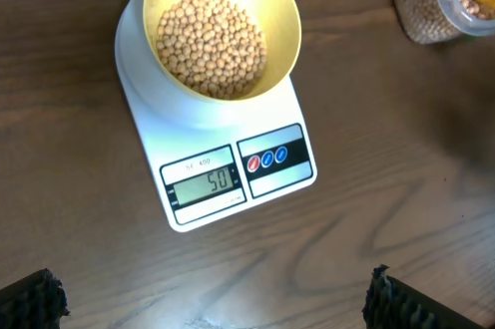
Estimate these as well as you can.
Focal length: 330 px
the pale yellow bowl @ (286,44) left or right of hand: right
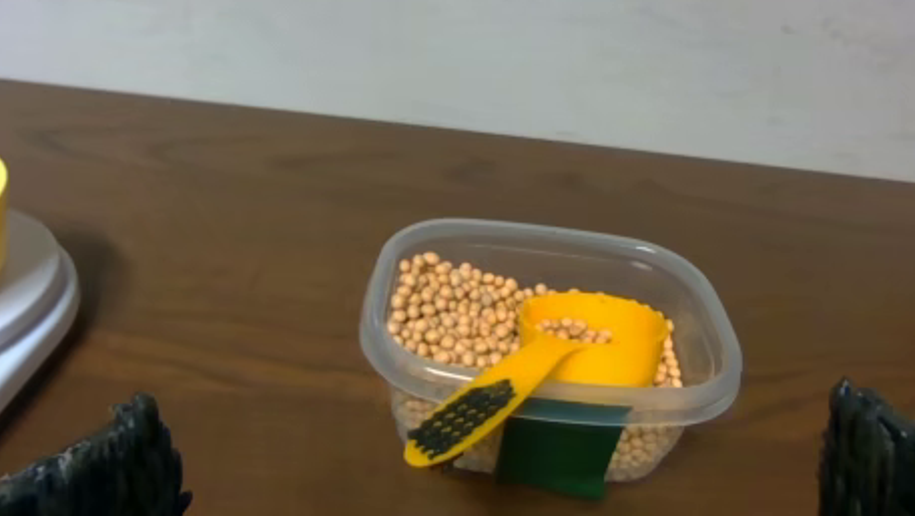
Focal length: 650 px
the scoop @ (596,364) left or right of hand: right
